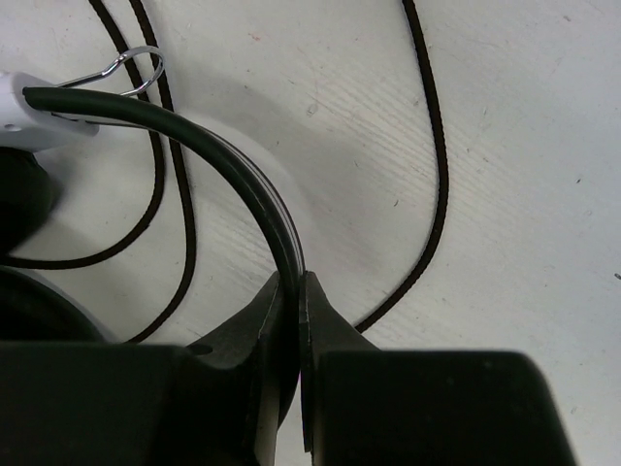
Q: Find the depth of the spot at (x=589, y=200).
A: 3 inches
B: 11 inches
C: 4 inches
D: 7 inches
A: D
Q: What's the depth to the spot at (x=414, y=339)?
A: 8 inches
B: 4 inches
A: A
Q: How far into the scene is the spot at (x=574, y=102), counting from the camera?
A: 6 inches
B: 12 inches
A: A
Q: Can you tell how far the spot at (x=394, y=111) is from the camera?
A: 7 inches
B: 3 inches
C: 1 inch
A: A
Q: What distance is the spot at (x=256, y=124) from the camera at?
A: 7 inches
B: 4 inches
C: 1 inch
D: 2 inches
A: A
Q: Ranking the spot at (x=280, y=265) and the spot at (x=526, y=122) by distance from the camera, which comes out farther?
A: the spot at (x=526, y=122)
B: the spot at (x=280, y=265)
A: A
